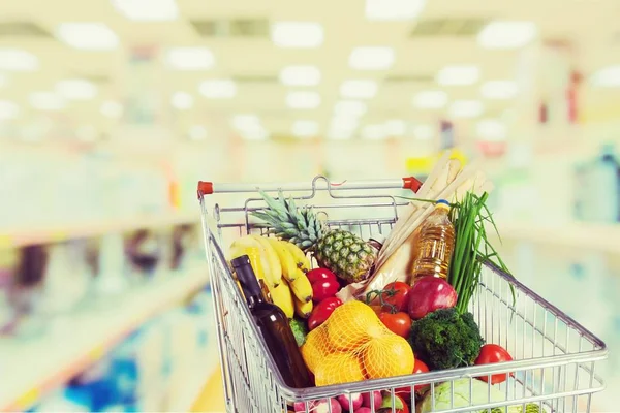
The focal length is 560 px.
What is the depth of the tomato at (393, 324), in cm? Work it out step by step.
Edge pixels: (379, 314), (410, 329)
Physical span ≈ 6.3 cm
Span in pixels = √((410 − 379)² + (329 − 314)²) = 34 px
Depth = focal length × physical span ÷ span in pixels = 560 × 6.3 ÷ 34 = 103.8 cm
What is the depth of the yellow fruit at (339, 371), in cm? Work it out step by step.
Edge pixels: (314, 375), (363, 368)
Physical span ≈ 7.8 cm
Span in pixels = √((363 − 314)² + (375 − 368)²) = 49 px
Depth = focal length × physical span ÷ span in pixels = 560 × 7.8 ÷ 49 = 89.1 cm
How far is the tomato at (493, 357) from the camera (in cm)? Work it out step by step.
Edge pixels: (493, 343), (493, 385)
Physical span ≈ 7.2 cm
Span in pixels = 385 − 343 = 42 px
Depth = focal length × physical span ÷ span in pixels = 560 × 7.2 ÷ 42 = 96.0 cm
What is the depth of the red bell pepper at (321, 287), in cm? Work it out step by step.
Edge pixels: (315, 268), (324, 299)
Physical span ≈ 7.5 cm
Span in pixels = √((324 − 315)² + (299 − 268)²) = 32 px
Depth = focal length × physical span ÷ span in pixels = 560 × 7.5 ÷ 32 = 131.2 cm
